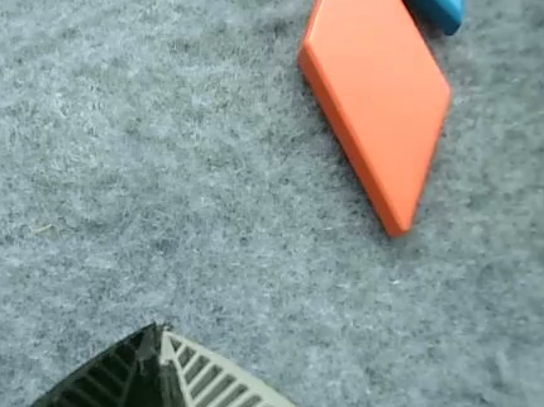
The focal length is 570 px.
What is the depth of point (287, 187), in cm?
13.5
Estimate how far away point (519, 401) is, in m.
0.126
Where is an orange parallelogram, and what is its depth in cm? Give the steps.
Position in the image: (375, 82)
Endpoints: (326, 115), (434, 58)
Size in the image = sqrt((434 - 326)^2 + (115 - 58)^2) = 122 px
Physical size: about 2.7 cm
Distance = focal length * physical size / size in the image = 570 * 2.7 / 122 = 12.6 cm
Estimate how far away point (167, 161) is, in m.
0.137
